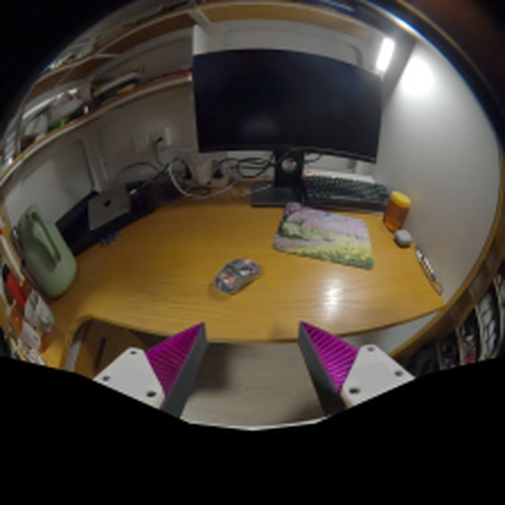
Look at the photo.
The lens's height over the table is 333 mm.
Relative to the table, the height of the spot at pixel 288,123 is 266 mm.
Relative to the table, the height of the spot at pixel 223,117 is 284 mm.
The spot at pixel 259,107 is 310 mm above the table.
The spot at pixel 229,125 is 258 mm above the table.
